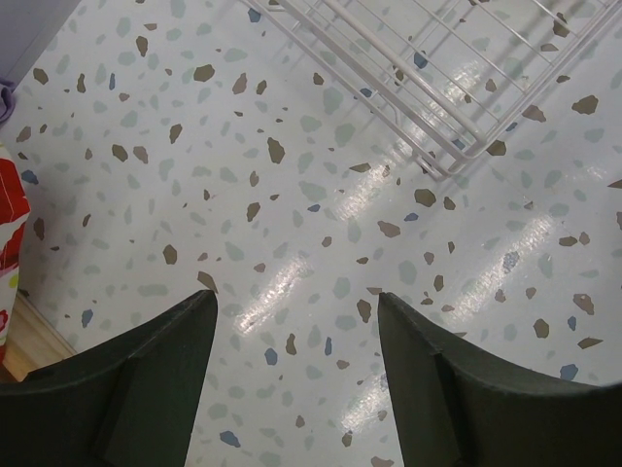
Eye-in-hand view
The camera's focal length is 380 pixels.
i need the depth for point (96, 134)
Around 14.6 inches
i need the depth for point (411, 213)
Around 12.9 inches
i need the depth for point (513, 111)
Around 12.3 inches
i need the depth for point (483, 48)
Around 12.5 inches
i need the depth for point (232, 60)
Around 13.8 inches
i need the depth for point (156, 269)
Around 14.3 inches
